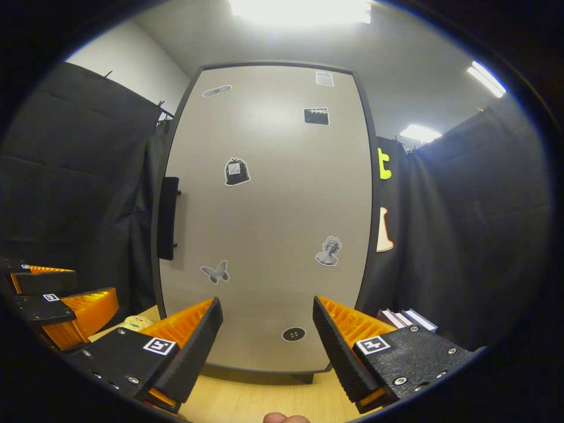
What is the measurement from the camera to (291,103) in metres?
0.29

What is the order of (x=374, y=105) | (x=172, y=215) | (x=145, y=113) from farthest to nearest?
(x=374, y=105), (x=145, y=113), (x=172, y=215)

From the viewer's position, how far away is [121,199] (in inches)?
29.95

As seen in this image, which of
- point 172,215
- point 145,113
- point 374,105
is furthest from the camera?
point 374,105

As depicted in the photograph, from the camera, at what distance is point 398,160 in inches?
42.50

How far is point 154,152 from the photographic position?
0.96 meters

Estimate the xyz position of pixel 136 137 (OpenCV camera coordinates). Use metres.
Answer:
(-0.925, -0.559, 0.850)

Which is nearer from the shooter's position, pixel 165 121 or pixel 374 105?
pixel 165 121

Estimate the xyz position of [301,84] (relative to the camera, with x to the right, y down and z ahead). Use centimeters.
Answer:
(4.3, -28.1, 29.0)

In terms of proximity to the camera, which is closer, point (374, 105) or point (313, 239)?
point (313, 239)

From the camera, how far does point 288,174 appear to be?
0.28 meters

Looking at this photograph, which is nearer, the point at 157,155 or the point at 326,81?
the point at 326,81

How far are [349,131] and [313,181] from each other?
0.407ft

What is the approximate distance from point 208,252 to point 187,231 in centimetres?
5.5

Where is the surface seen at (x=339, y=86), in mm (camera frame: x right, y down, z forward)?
(123, -285, 288)

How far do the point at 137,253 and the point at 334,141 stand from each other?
1.10 metres

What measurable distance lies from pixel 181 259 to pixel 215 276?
69 mm

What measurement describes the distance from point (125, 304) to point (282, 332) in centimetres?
102.1

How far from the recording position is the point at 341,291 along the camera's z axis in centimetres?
27.4

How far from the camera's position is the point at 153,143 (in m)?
0.97

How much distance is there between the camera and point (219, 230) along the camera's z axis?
28.1 cm

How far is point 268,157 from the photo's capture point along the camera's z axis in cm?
28.3

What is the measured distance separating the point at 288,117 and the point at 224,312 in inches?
15.78
